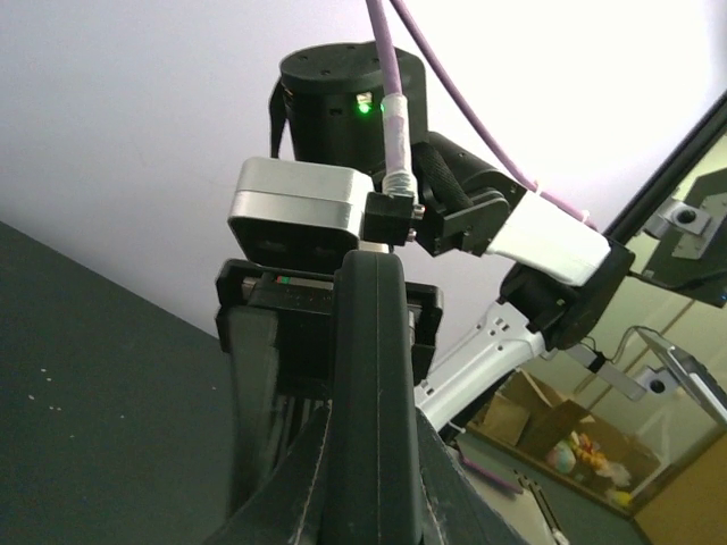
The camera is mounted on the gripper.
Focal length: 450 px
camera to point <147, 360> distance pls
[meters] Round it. 0.58
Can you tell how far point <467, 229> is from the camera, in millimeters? 271
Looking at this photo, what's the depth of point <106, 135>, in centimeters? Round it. 66
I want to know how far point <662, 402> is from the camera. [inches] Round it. 120
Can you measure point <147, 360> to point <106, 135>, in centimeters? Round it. 35
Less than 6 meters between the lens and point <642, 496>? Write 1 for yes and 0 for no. 1
